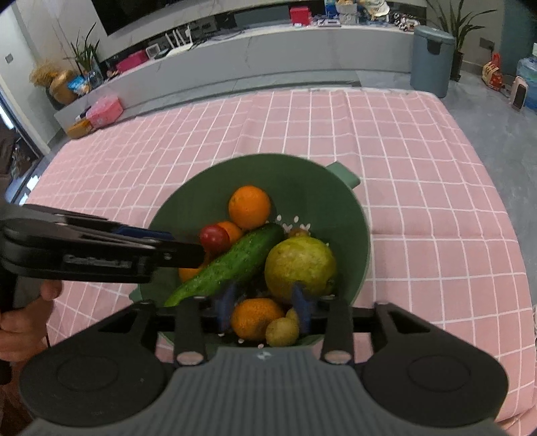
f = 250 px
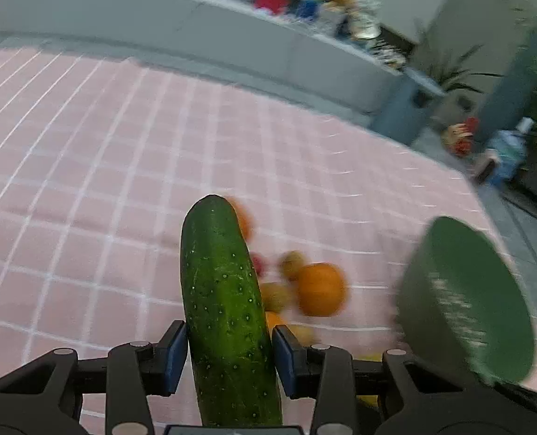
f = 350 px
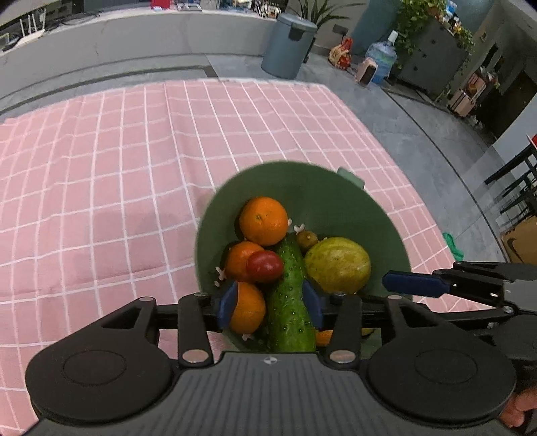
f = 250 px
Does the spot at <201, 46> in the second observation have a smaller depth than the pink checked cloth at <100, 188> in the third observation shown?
no
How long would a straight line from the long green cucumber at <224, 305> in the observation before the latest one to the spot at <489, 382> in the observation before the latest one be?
~228 millimeters
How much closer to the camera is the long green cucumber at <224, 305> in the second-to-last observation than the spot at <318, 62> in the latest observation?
1568 millimeters
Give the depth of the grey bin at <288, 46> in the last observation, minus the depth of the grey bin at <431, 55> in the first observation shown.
294 millimeters
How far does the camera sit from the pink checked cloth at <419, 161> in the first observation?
~304 millimeters
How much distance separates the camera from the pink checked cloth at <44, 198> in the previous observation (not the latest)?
~266 millimeters
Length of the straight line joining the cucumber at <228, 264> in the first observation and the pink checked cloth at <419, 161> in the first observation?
~296 millimeters
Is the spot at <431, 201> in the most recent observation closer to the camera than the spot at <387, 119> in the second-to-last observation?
yes
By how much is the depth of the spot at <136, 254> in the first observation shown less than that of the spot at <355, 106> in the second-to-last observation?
1691 millimeters
